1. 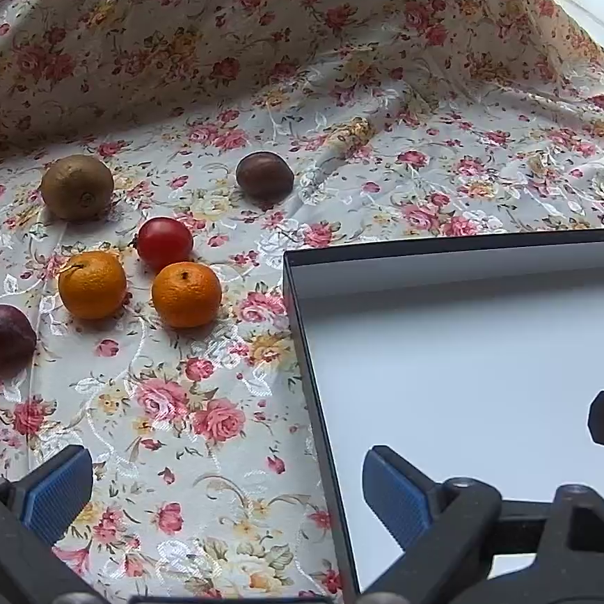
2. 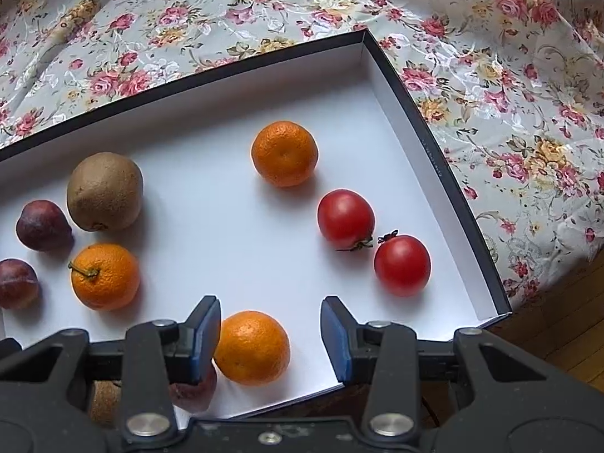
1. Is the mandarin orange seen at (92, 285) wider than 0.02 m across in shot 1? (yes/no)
yes
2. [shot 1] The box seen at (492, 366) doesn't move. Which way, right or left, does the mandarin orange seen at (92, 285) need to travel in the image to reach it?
right
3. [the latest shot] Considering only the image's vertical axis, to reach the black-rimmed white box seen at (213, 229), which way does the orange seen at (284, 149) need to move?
down
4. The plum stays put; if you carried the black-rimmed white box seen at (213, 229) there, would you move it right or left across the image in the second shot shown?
left
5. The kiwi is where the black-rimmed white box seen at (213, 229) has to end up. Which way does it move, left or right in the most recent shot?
left
